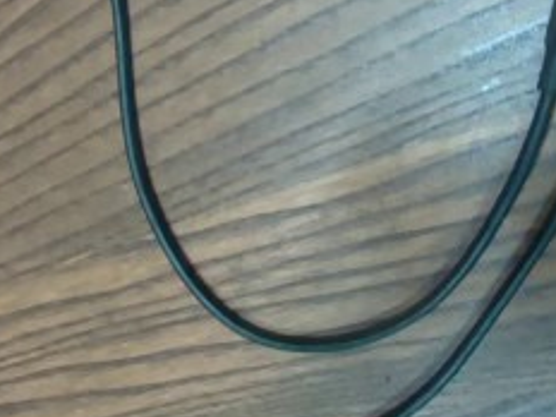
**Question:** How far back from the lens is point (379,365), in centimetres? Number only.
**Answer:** 22.1

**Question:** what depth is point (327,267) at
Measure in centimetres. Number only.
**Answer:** 22.2

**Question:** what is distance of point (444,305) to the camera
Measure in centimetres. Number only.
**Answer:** 21.1

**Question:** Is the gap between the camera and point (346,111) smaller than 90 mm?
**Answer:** No.

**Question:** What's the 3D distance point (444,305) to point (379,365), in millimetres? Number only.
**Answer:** 26

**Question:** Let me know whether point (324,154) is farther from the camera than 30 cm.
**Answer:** No.

